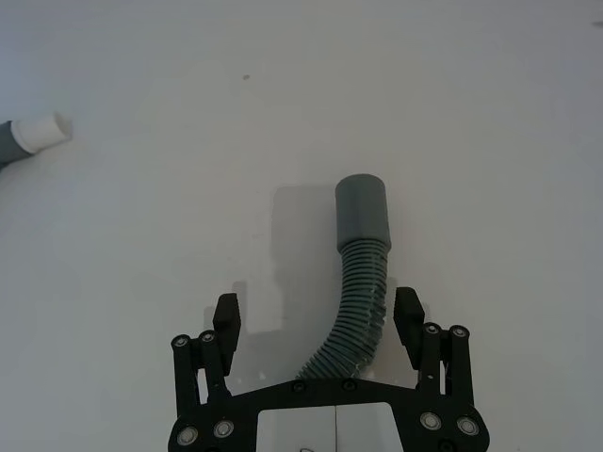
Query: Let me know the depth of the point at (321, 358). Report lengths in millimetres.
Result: That's 156 mm.
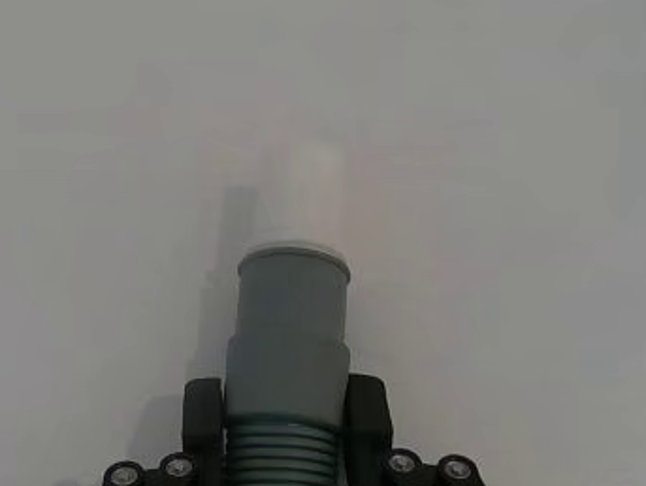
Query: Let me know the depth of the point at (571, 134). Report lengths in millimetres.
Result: That's 226 mm.
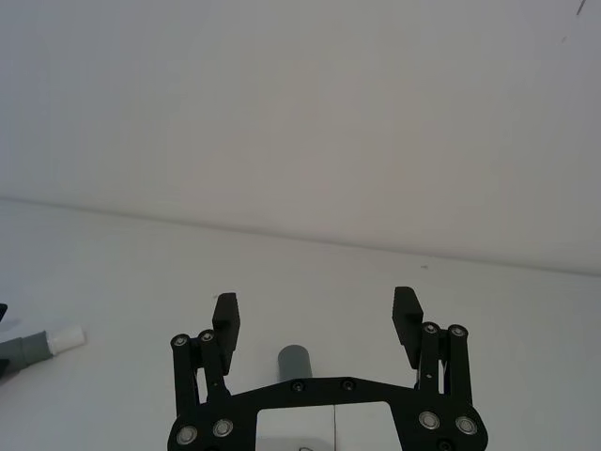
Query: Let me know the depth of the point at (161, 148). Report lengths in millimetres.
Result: That's 533 mm.
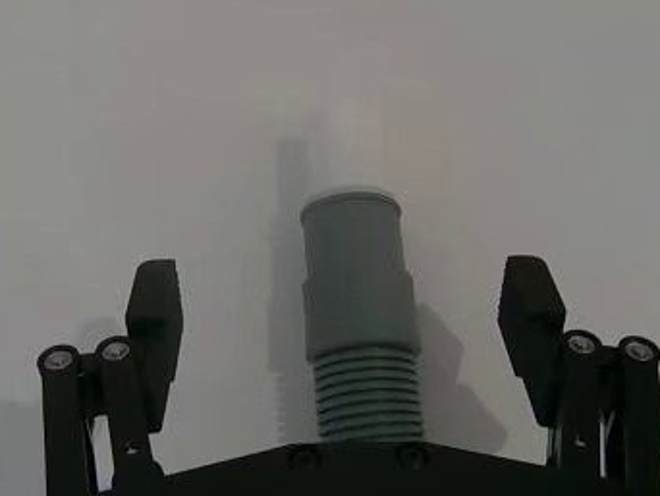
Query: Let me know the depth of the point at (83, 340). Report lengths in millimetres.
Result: That's 213 mm.
